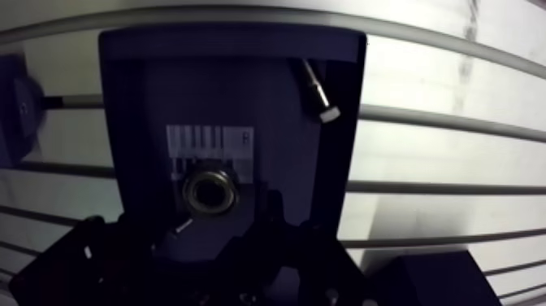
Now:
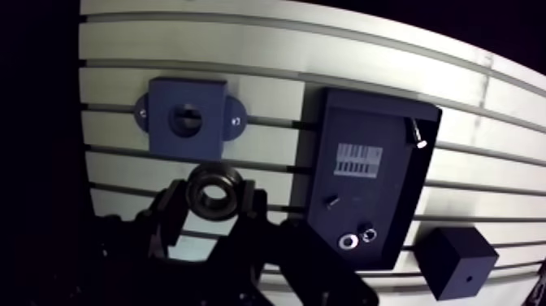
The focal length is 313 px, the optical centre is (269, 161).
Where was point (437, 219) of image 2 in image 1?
[398, 244]
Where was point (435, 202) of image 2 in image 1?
[389, 218]
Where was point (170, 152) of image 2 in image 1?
out of view
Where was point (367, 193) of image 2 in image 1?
[244, 209]
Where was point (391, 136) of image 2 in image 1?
[267, 103]
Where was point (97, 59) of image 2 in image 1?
out of view
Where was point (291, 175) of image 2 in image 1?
[115, 182]
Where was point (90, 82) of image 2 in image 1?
out of view
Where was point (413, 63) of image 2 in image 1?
out of view
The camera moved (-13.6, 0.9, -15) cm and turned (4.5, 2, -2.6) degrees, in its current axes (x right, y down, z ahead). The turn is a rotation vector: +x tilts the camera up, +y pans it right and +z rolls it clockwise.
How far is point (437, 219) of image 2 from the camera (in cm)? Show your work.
Same point in image 1: (398, 244)
Lens distortion: too large to triangulate
Depth by eye: about 37.2 cm
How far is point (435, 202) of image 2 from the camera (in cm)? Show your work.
Same point in image 1: (389, 218)
Lens distortion: too large to triangulate
Depth by eye: about 35.8 cm
